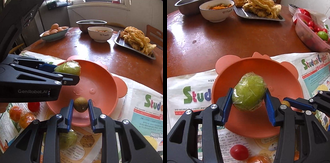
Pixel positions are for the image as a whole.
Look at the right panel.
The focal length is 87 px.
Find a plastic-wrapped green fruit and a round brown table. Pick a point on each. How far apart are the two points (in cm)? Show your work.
Plastic-wrapped green fruit: pixel (249, 91), depth: about 9.7 cm
Round brown table: pixel (220, 40), depth: about 20.1 cm
Difference across the image: about 12.1 cm
Depth difference = 20.1 - 9.7 = 10.4 cm
Distance = sqrt(difference across the image^2 + depth difference^2) = sqrt(12.1^2 + 10.4^2) = 16.0 cm
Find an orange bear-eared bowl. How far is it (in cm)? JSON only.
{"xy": [276, 70], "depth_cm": 16.2}
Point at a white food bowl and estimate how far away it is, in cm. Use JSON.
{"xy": [217, 11], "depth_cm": 18.5}
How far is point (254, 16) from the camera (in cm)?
29.0
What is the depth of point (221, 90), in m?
0.12
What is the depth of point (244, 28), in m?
0.24
